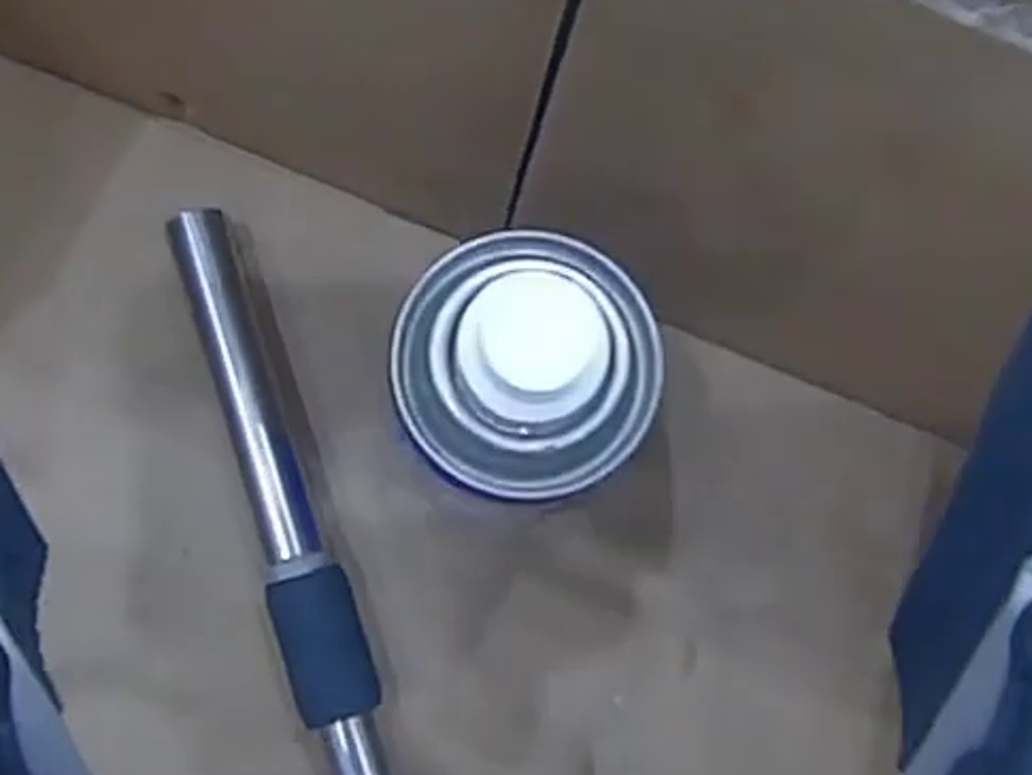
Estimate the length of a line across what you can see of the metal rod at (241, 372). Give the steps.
True size ≈ 8.6 cm
Opposite edges: (192, 212), (298, 558)
Apparent size = sqrt((298 - 192)^2 + (558 - 212)^2) = 362 px
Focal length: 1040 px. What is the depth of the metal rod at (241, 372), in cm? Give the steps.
Distance = focal length * true size / apparent size = 1040 * 8.6 / 362 = 24.7 cm
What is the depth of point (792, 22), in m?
0.14
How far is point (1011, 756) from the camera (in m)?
0.07
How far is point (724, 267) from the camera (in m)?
0.23
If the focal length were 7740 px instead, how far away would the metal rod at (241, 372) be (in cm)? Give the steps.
Distance = focal length * true size / apparent size = 7740 * 8.6 / 362 = 183.9 cm
